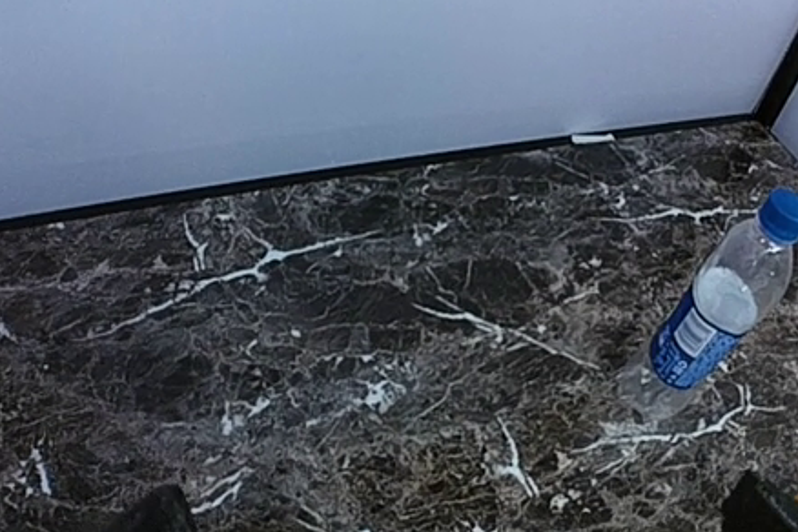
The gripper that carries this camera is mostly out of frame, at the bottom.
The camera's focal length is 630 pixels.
the white barcode less than 20 centimetres from the end effector fingertips
Answer: Nope
Should the end effector go left or right so it's aligned with the blue-capped bottle located at (x=740, y=281)?
Answer: Right
Is the blue cap less than 20 centimetres from the gripper's fingertips?
Answer: Nope
What's the approach distance from the fingertips to the blue-capped bottle located at (x=740, y=281)? (Unit: centimetres)
Answer: 24.7 centimetres
